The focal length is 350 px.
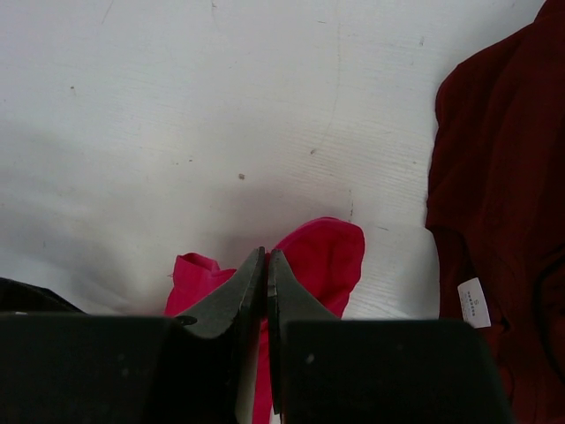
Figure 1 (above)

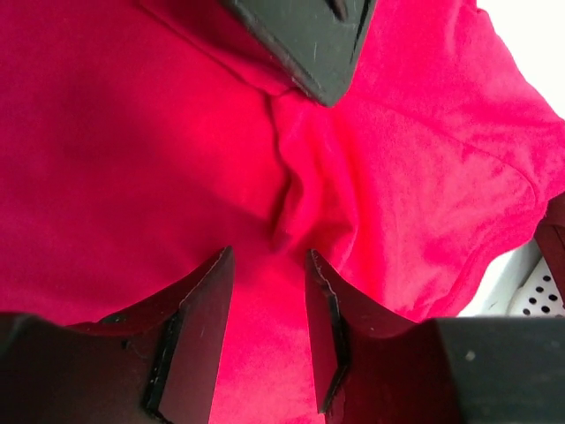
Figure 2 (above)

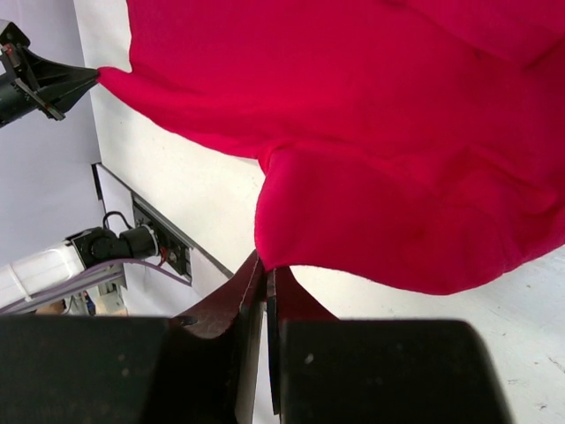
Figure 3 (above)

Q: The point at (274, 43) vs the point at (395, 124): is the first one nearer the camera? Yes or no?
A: no
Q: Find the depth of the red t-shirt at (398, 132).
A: 0.256 m
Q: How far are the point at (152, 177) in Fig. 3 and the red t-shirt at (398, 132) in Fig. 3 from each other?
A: 0.489 m
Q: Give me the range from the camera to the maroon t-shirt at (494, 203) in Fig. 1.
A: 0.227 m
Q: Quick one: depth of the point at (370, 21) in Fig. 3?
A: 0.241 m
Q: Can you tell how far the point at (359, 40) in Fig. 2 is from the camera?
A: 0.116 m
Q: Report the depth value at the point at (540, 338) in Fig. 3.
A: 0.227 m
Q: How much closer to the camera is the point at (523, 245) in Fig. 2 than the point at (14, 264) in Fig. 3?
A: 0.259 m
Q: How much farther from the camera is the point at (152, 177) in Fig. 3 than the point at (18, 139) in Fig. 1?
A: 0.238 m
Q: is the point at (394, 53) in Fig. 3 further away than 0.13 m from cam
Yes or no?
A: yes
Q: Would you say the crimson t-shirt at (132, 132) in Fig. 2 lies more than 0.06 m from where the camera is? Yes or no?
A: yes
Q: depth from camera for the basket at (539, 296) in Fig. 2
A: 0.289 m
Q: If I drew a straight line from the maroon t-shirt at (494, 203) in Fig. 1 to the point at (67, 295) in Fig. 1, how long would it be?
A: 0.445 m
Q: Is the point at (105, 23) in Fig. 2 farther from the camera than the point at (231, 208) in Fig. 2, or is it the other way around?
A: the point at (231, 208) in Fig. 2
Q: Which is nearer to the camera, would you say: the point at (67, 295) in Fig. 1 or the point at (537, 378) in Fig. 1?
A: the point at (537, 378) in Fig. 1
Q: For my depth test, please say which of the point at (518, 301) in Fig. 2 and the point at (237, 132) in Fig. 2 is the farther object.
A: the point at (518, 301) in Fig. 2
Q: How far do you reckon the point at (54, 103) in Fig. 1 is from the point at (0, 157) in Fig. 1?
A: 0.097 m
